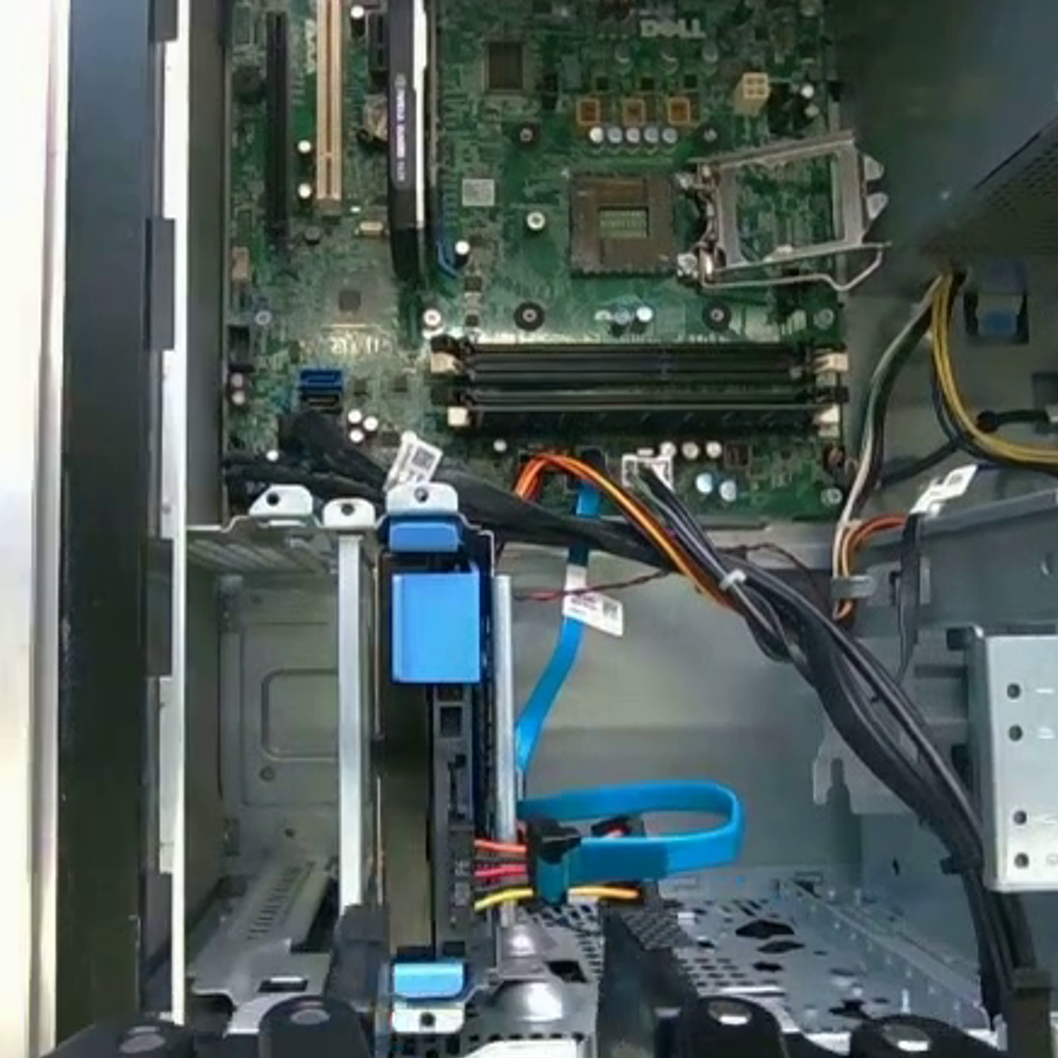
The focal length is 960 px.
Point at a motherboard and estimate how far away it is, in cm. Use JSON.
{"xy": [545, 216], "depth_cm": 38.5}
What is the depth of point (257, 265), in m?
0.38
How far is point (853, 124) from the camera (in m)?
0.38
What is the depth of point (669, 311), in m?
0.38
